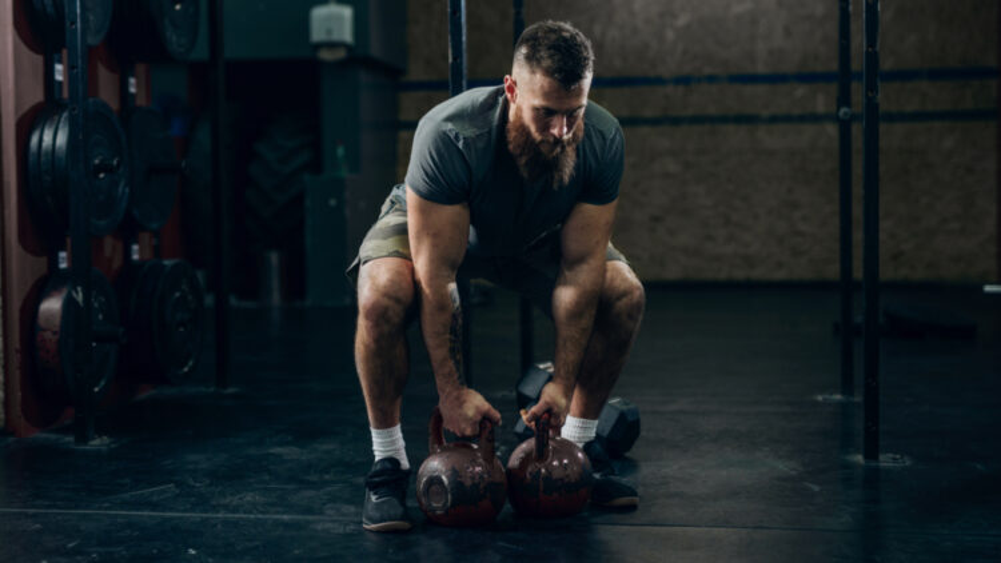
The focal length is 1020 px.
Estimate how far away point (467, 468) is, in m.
1.85
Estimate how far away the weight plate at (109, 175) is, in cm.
293.0
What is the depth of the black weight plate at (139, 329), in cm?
320.1
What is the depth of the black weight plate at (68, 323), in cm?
277.0
